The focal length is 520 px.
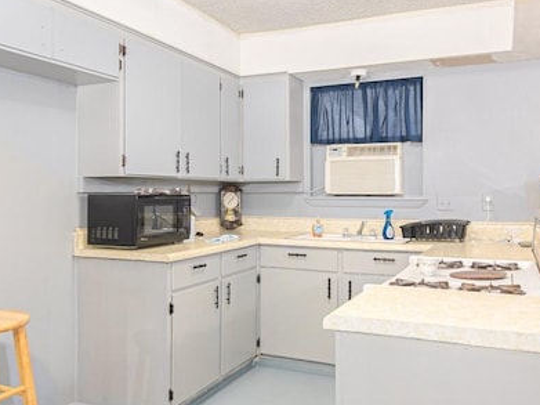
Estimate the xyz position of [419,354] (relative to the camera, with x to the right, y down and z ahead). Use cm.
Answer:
(33, 33, 113)

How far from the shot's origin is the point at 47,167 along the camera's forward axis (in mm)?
2748

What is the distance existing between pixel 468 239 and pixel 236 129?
6.21 feet

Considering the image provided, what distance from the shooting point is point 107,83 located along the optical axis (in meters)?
2.85

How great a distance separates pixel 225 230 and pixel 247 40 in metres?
1.52

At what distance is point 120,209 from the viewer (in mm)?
2853

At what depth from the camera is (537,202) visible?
3471 mm

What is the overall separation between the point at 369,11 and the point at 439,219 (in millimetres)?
1531

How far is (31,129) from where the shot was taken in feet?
8.67

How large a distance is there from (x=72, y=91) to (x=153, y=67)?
50cm

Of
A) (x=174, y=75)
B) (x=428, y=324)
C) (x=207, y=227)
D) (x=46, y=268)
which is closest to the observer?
(x=428, y=324)

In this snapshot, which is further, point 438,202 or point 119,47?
point 438,202

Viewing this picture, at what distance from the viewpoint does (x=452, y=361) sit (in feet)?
3.60

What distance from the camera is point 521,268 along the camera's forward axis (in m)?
2.27

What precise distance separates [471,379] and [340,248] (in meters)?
2.39

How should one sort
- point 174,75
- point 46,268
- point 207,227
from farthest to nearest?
point 207,227, point 174,75, point 46,268

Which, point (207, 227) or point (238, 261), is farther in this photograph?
point (207, 227)

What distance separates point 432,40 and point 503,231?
138cm

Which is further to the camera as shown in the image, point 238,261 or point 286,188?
point 286,188

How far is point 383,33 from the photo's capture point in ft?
12.0

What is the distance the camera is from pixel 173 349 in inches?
109

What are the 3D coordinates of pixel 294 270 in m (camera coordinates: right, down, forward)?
(0.18, 0.48, 3.62)

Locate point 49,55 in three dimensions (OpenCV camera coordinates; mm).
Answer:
(-1012, -670, 2395)
